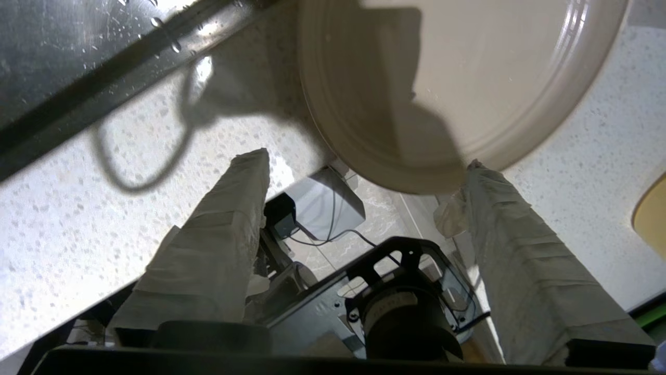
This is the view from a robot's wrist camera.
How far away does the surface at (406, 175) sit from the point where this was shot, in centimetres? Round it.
Close to 23 cm.
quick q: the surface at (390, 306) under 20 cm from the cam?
nope
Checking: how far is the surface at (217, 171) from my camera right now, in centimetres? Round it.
Roughly 21 cm.
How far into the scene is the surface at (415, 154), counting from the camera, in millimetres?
Somewhere near 230 mm.
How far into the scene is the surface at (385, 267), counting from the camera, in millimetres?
Approximately 349 mm.
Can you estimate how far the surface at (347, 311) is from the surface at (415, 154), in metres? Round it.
0.20 m or so.
